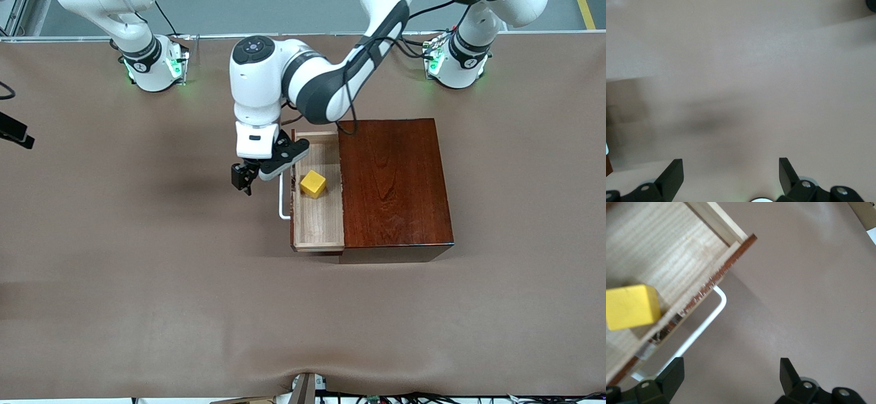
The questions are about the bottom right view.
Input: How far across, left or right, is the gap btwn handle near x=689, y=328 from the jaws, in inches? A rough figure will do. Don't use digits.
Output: four inches left
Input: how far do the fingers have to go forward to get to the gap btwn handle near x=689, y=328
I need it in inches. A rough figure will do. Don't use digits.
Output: eight inches
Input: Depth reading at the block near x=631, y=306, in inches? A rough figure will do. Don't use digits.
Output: eight inches
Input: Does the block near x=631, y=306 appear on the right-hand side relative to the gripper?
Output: no
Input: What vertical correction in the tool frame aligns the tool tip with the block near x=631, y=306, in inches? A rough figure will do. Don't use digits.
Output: two inches up
